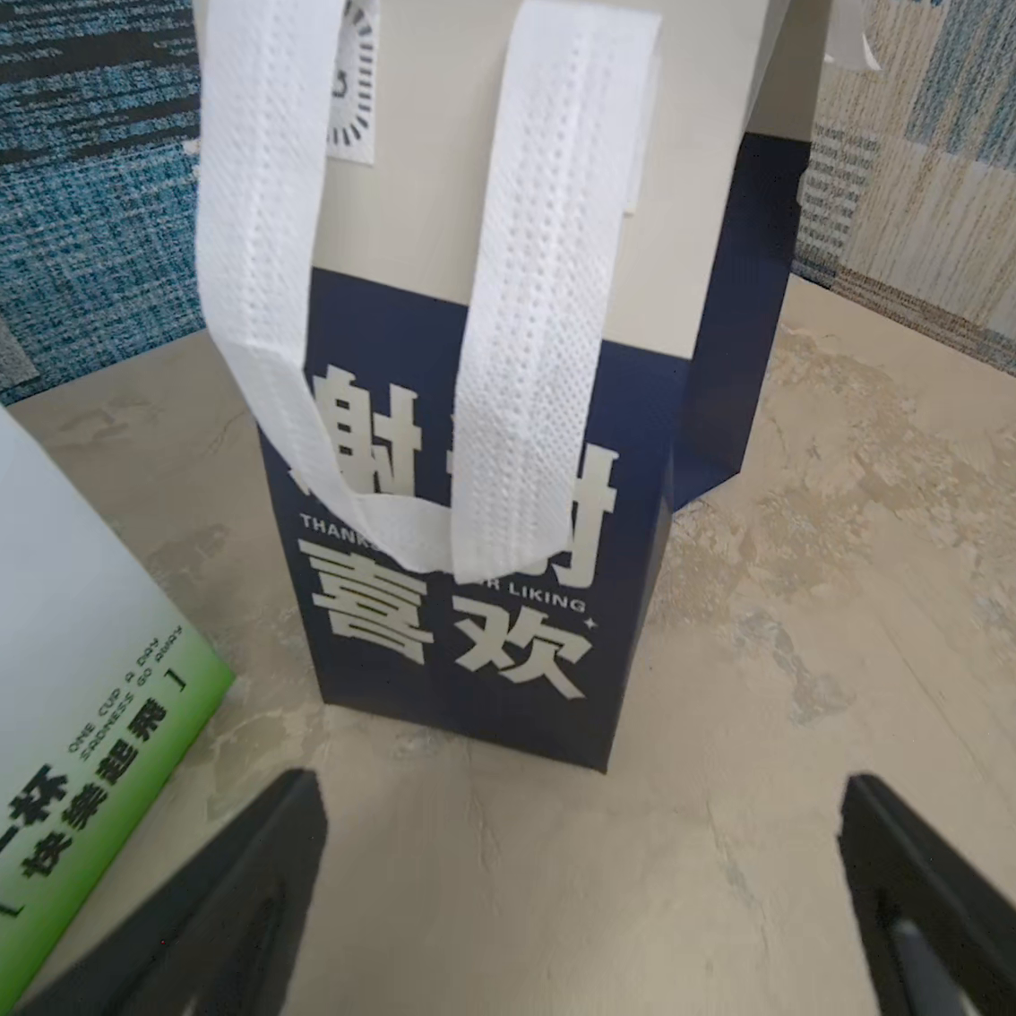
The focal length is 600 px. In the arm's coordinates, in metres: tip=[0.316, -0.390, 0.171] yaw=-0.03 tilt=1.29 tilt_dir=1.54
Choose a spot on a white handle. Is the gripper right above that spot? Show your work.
White handle: at (583, 50)
Going straight down, the gripper lands at: (573, 989)
Gap right in the image ≈ -0.002 m
Gap up in the image ≈ 0.080 m
Image right, in the arm's axes = (cos(yaw), sin(yaw)) = (cos(-0.03), sin(-0.03)) = (1.000, -0.030)
Image up, in the arm's axes = (-sin(yaw), cos(yaw)) = (0.030, 1.000)
Move = gap right × image right + gap up × image up = -0.002 × (1.000, -0.030) + 0.080 × (0.030, 1.000) = (0.000, 0.080) m
Goal = tip + move = (0.316, -0.390) + (0.000, 0.080) = (0.316, -0.310) m
Length of the move = √(0.000² + 0.080²) = 0.080 m
Lined up (within 0.02 m)? 0.080 ≥ 0.02, so no
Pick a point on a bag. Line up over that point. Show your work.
Bag: at (469, 555)
Going straight down, the gripper lands at: (573, 989)
Gap right in the image ≈ -0.025 m
Gap up in the image ≈ 0.049 m
Image right, in the arm's axes = (cos(yaw), sin(yaw)) = (cos(-0.03), sin(-0.03)) = (1.000, -0.030)
Image up, in the arm's axes = (-sin(yaw), cos(yaw)) = (0.030, 1.000)
Move = gap right × image right + gap up × image up = -0.025 × (1.000, -0.030) + 0.049 × (0.030, 1.000) = (-0.024, 0.050) m
Goal = tip + move = (0.316, -0.390) + (-0.024, 0.050) = (0.292, -0.340) m
Length of the move = √((-0.024)² + 0.050²) = 0.055 m
Already lined up (within 0.02 m)? 0.055 ≥ 0.02, so no
